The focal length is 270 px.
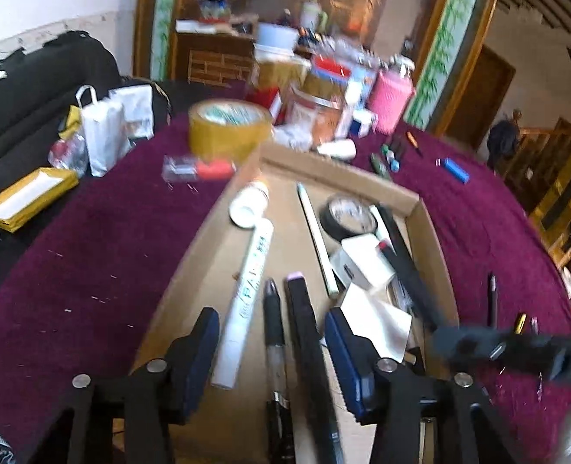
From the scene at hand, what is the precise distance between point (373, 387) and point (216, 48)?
4.696 ft

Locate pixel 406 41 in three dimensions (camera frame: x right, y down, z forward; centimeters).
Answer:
(64.3, -99.8, 102.2)

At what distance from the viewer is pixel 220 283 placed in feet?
0.635

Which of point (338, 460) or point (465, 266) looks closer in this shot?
point (338, 460)

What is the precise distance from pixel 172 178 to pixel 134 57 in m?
1.497

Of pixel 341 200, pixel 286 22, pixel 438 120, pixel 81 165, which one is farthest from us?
pixel 438 120

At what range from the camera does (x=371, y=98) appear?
1.722 feet

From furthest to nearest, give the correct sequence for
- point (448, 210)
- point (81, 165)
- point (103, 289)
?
1. point (81, 165)
2. point (448, 210)
3. point (103, 289)

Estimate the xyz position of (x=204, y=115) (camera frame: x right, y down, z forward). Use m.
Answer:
(-0.102, -0.151, 0.310)

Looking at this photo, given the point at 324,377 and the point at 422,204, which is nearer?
the point at 324,377

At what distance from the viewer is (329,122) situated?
13.88 inches

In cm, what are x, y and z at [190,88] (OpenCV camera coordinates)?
(-45.3, -71.3, 111.5)

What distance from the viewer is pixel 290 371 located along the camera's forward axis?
15.7 cm

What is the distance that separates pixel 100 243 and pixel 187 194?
103mm

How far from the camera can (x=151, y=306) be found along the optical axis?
16.8 centimetres

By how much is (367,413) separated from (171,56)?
159.0cm

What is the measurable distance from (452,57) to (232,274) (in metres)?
1.575

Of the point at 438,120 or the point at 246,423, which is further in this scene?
the point at 438,120

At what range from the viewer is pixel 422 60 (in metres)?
0.969

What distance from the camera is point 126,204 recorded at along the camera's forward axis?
0.228 metres

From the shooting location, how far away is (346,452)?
12.2 cm

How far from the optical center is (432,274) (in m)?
0.230

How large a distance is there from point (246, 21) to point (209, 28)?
23.3 centimetres
